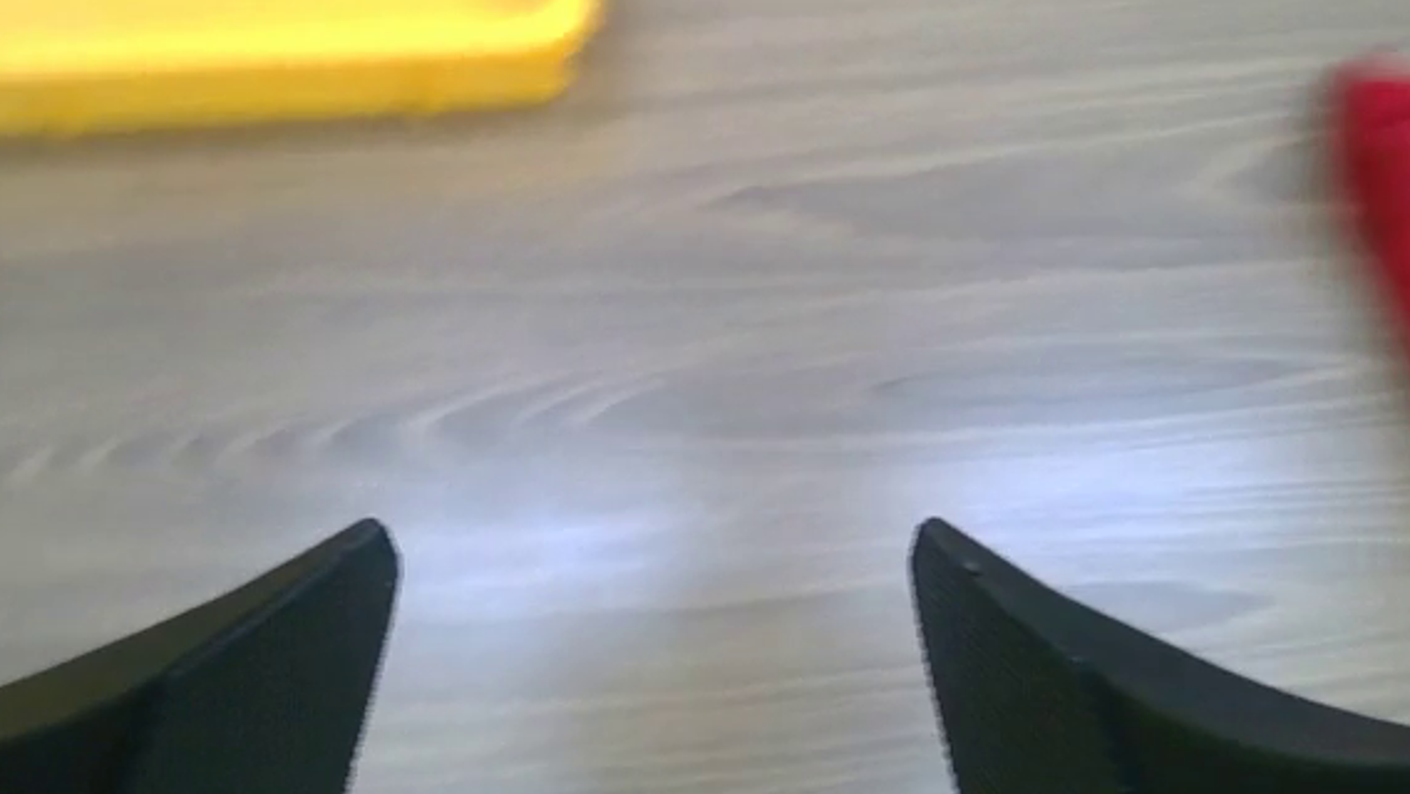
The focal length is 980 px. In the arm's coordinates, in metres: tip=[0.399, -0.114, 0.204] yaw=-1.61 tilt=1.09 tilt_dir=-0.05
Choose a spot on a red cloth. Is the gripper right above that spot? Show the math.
Red cloth: pixel (1408, 125)
Spot straight below the gripper: (652, 595)
Gap right in the picture ≈ 0.280 m
Gap up in the picture ≈ 0.171 m
Picture right, in the arm's axes = (cos(yaw), sin(yaw)) = (cos(-1.61), sin(-1.61)) = (-0.039, -0.999)
Picture up, in the arm's axes = (-sin(yaw), cos(yaw)) = (0.999, -0.039)
Move = gap right * picture right + gap up * picture up = 0.280 * (-0.039, -0.999) + 0.171 * (0.999, -0.039) = (0.160, -0.286) m
New position = tip + move = (0.399, -0.114) + (0.160, -0.286) = (0.559, -0.400) m
Length of the move = sqrt(0.160^2 + (-0.286)^2) = 0.328 m
Lined up (within 0.02 m)? 0.328 >= 0.02, so no
